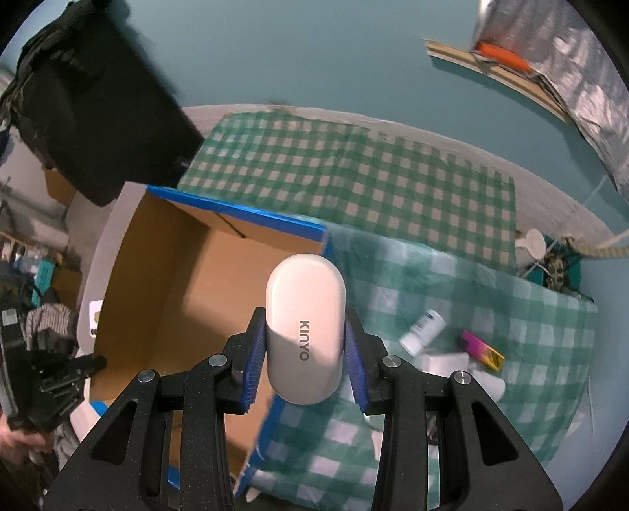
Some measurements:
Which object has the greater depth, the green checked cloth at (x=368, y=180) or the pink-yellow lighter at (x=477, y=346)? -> green checked cloth
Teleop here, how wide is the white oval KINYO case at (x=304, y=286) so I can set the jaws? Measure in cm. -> 3.4
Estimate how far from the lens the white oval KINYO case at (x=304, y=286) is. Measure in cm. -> 10.1
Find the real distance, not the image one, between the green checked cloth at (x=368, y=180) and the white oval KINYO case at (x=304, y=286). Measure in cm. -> 64.5
